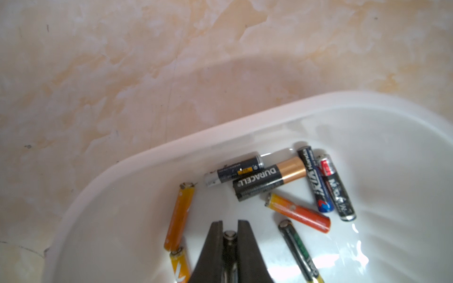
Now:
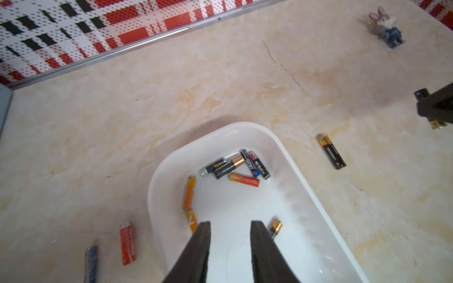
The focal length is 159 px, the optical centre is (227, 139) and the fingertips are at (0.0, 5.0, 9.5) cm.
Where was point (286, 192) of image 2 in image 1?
[386, 256]
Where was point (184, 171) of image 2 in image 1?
[176, 173]
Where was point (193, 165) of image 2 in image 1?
[196, 164]
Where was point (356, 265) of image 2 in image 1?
out of view
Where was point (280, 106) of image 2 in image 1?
[406, 50]
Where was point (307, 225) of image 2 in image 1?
out of view
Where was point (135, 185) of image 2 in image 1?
[79, 172]
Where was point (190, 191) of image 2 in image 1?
[182, 214]
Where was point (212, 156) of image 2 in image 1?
[237, 150]
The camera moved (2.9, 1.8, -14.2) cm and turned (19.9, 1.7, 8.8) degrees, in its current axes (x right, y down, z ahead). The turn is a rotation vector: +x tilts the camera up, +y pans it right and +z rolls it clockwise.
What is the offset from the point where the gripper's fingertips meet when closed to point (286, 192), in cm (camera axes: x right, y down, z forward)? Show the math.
Same point in image 1: (386, 256)
Lens distortion: small
With the camera's turn undone = (386, 256) rotated by (-19.9, -1.7, -8.8) degrees = (461, 326)
Parallax in x = 461 − 286 = 175 px
Pixels from centre = 461 − 227 = 234 px
Depth = (focal length × move right − pixels from centre × move ahead) / parallax = (159 × 2.9 − 234 × (-14.2)) / 175 = (461.1 − (-3322.8)) / 175 = 3783.9 / 175 = 21.6 cm
Right of the camera ≈ 8.0 cm
Down from the camera ≈ 6.8 cm
Offset = (right, down, depth) − fingertips = (8.0, 6.8, 21.6) − (0.0, 5.0, 9.5) = (8.0, 1.8, 12.1) cm
Between the fingers? no
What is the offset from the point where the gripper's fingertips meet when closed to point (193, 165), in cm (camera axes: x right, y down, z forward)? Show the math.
Same point in image 1: (196, 164)
Lens distortion: small
With the camera's turn undone = (196, 164) rotated by (-19.9, -1.7, -8.8) degrees = (196, 233)
Parallax in y = 233 − 165 = 68 px
Pixels from centre = 233 − 139 = 94 px
Depth = (focal length × move down − pixels from centre × move ahead) / parallax = (159 × 1.8 − 94 × (-14.2)) / 68 = (286.2 − (-1334.8)) / 68 = 1621 / 68 = 23.8 cm
Right of the camera ≈ -5.1 cm
Down from the camera ≈ 3.6 cm
Offset = (right, down, depth) − fingertips = (-5.1, 3.6, 23.8) − (0.0, 5.0, 9.5) = (-5.1, -1.4, 14.3) cm
Between the fingers? no
